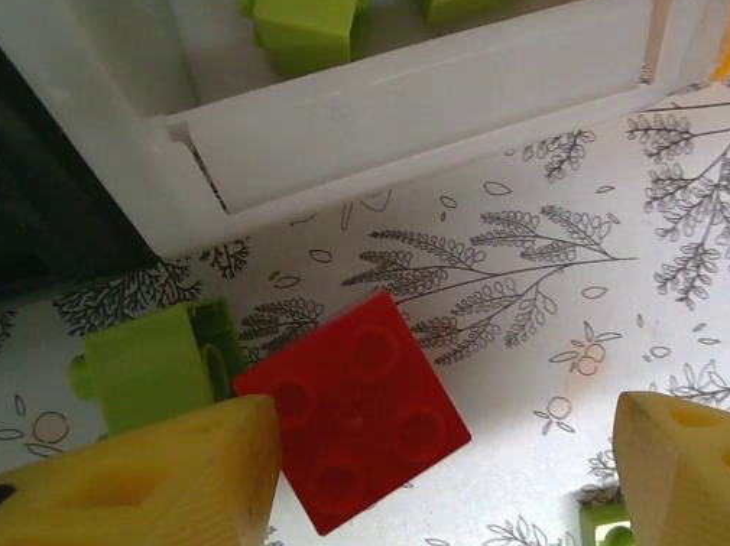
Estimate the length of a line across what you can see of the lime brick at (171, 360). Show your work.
Physical span ≈ 3.4 cm
Edges: (76, 393), (237, 339)
Span in the image = √((237 − 76)² + (393 − 339)²) = 170 px
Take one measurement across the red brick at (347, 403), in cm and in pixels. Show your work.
Physical span ≈ 3.1 cm
Edges: (307, 335), (398, 488)
Span in the image = √((398 − 307)² + (488 − 335)²) = 178 px
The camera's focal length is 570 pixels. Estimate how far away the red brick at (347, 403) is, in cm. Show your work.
Distance from the camera = focal length × physical span ÷ span in the image = 570 × 3.1 ÷ 178 = 9.9 cm
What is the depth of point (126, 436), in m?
0.076
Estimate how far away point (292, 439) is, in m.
0.097
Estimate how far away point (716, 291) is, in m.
0.151
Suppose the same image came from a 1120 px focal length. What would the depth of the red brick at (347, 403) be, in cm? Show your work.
Distance from the camera = focal length × physical span ÷ span in the image = 1120 × 3.1 ÷ 178 = 19.5 cm
